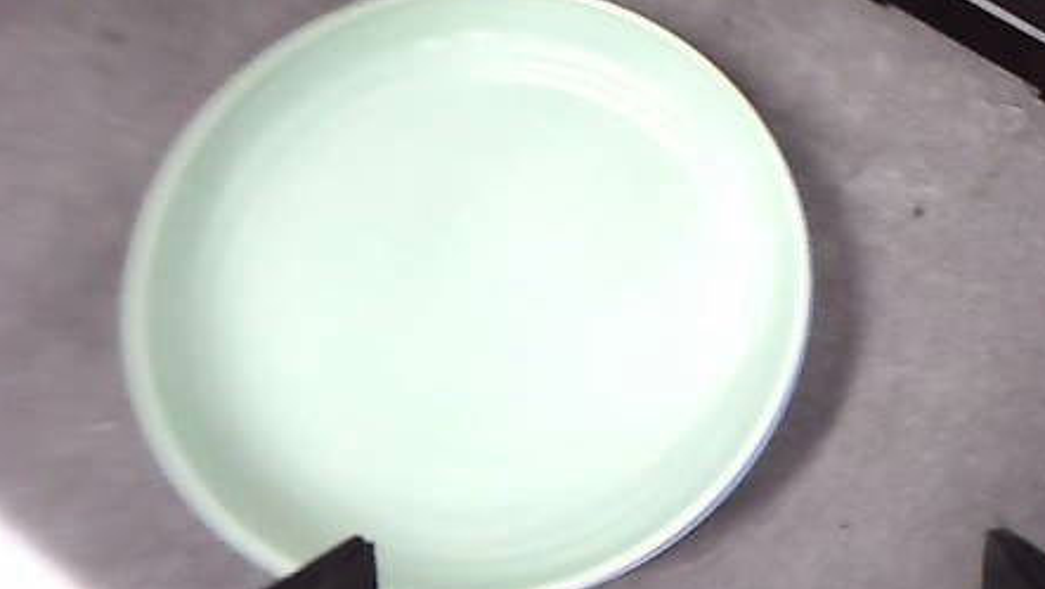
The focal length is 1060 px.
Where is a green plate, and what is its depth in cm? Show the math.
Location: (466, 282)
Edge pixels: (124, 298), (807, 298)
Apparent size = 807 - 124 = 683 px
True size ≈ 21.0 cm
Depth = focal length * true size / apparent size = 1060 * 21.0 / 683 = 32.6 cm
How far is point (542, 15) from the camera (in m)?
0.36
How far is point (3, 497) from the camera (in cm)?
35.0
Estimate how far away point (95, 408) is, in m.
0.36
